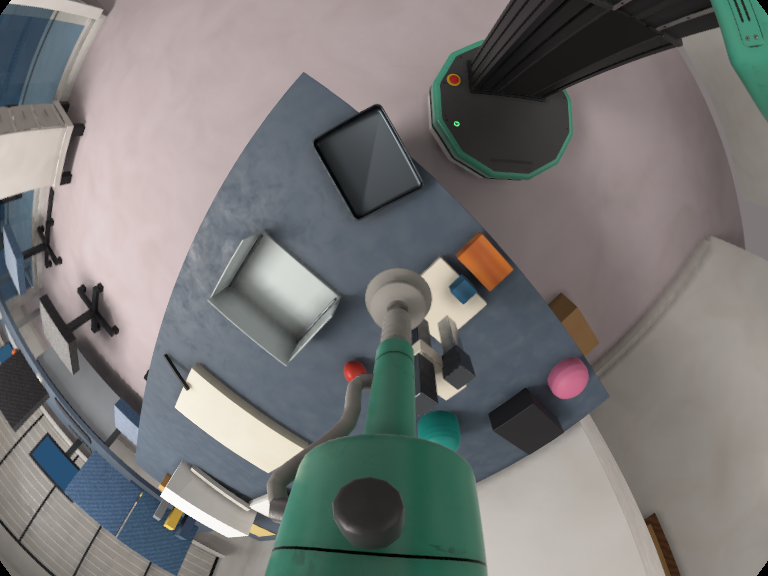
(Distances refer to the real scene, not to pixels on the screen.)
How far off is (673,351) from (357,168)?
1893 mm

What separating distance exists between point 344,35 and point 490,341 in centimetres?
133.7

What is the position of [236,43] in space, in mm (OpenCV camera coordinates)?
(-733, -1215, 901)

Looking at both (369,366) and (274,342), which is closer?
(274,342)

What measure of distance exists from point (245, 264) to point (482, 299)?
46.5 cm

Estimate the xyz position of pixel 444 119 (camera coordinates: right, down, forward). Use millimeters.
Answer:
(205, -570, 830)

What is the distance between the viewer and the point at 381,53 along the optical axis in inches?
36.71

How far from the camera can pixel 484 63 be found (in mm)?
600

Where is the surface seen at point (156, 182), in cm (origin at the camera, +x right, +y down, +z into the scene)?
(-132.0, -61.2, 119.6)

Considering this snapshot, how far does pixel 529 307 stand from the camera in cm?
52.3

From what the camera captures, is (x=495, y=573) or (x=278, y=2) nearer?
(x=495, y=573)

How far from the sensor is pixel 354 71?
97.3 centimetres

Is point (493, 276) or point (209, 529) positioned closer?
point (493, 276)

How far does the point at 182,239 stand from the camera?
4.343 feet

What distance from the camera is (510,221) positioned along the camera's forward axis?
1.184 meters

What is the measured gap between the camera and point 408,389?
101 mm

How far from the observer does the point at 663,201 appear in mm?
1022

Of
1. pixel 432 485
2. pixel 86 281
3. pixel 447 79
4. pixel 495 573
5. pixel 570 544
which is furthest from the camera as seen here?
pixel 86 281

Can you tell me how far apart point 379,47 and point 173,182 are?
4.150ft

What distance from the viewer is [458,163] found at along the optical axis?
1.021m

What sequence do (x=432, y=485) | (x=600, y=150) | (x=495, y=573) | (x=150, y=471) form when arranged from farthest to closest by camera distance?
1. (x=150, y=471)
2. (x=600, y=150)
3. (x=495, y=573)
4. (x=432, y=485)

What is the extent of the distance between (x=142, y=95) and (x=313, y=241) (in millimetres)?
1773

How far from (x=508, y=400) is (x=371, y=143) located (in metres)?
0.640
